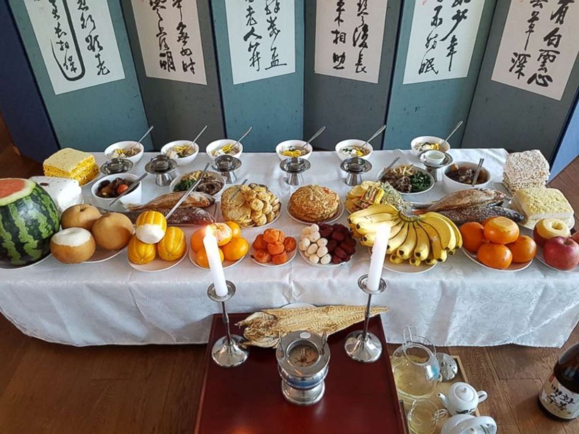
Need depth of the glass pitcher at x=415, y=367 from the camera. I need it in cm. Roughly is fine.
Approx. 134 centimeters.
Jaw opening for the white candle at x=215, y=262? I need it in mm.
Approx. 24 millimeters.
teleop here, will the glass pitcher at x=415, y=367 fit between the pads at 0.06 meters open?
Nope.
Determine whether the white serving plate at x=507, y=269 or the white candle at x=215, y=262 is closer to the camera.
The white candle.
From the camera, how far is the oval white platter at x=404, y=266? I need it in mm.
Approx. 1357 millimeters.
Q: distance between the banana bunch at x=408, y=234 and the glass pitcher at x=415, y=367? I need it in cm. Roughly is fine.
Approx. 33 centimeters.
